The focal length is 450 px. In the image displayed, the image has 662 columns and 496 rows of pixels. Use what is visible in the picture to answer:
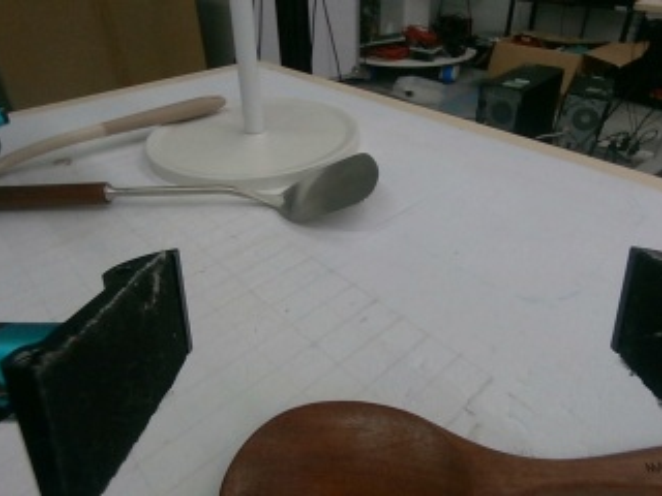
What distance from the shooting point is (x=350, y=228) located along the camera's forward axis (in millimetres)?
324

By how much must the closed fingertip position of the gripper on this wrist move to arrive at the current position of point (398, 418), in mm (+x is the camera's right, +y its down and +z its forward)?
(13, 64, 71)

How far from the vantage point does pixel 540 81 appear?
1.583 m

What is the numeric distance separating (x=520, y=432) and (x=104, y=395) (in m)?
0.177

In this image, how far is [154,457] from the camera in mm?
190

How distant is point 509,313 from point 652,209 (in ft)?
0.586

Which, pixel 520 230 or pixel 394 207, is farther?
pixel 394 207

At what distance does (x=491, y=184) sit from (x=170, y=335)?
334 millimetres

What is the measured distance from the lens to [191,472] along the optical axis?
184 millimetres

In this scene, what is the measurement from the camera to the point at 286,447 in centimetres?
17.6

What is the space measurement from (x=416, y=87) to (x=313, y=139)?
8.062 ft

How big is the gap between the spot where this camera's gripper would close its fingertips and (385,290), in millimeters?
159

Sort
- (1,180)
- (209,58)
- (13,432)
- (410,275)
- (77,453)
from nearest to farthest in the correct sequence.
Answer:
(77,453) < (13,432) < (410,275) < (1,180) < (209,58)

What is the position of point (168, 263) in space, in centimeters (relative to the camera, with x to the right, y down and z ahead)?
(-3.1, 0.3, 8.9)

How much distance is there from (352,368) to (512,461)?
0.083 m

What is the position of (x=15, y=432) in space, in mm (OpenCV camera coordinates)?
(-138, 81, 203)

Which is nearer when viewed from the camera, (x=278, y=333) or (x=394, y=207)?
(x=278, y=333)

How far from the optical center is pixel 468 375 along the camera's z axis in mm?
216

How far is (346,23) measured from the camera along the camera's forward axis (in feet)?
8.085

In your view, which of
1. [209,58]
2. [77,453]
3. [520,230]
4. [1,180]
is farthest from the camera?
[209,58]

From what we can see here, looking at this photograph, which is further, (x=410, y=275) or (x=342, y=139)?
(x=342, y=139)

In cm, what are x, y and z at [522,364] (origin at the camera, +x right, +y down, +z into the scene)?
(9.5, 5.8, 21.9)

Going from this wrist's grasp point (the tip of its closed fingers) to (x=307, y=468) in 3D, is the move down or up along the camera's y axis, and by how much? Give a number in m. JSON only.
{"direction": "down", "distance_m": 0.077}

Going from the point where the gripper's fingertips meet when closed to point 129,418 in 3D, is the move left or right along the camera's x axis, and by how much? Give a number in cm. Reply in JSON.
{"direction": "left", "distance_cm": 4.7}

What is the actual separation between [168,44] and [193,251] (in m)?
1.829

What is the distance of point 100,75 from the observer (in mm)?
1745

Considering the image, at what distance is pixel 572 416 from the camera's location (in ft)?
0.638
